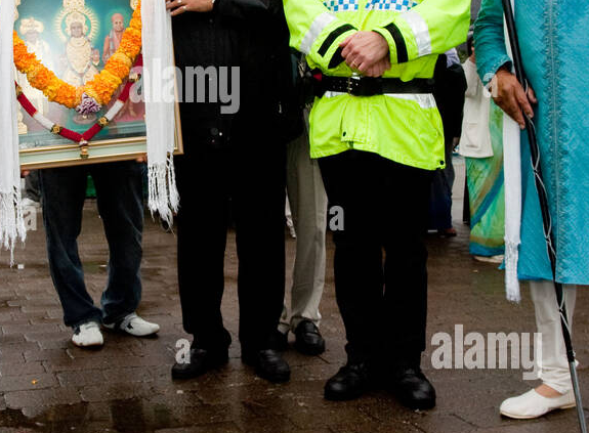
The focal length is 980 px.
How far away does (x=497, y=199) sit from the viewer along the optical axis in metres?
8.65

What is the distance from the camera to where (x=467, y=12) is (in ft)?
14.1

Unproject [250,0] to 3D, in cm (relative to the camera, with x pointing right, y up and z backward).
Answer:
(-21, 104, -463)

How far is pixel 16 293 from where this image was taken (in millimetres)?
7003

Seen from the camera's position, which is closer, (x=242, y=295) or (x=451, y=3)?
(x=451, y=3)

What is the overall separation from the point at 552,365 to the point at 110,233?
100 inches

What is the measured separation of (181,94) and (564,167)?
5.96ft

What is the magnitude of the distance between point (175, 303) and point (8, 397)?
2257mm

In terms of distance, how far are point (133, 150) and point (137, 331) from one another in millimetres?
1422

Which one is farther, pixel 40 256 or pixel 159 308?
pixel 40 256

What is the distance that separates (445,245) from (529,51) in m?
5.17

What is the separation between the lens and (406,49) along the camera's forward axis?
13.5ft

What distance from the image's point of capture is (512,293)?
446 cm

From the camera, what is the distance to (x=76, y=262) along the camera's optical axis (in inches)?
219

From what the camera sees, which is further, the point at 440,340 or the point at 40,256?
the point at 40,256

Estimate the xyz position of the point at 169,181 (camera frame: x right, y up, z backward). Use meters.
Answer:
(-0.61, 0.17, -4.75)

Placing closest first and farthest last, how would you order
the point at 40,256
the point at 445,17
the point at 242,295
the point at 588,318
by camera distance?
1. the point at 445,17
2. the point at 242,295
3. the point at 588,318
4. the point at 40,256

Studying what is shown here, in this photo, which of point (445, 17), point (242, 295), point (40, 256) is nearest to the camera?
point (445, 17)

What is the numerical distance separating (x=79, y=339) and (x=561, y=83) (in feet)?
9.55

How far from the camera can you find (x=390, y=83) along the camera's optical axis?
171 inches

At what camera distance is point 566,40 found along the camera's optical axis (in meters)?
4.21

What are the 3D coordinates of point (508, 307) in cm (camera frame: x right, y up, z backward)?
(138, -58, -664)

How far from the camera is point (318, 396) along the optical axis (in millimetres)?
4623
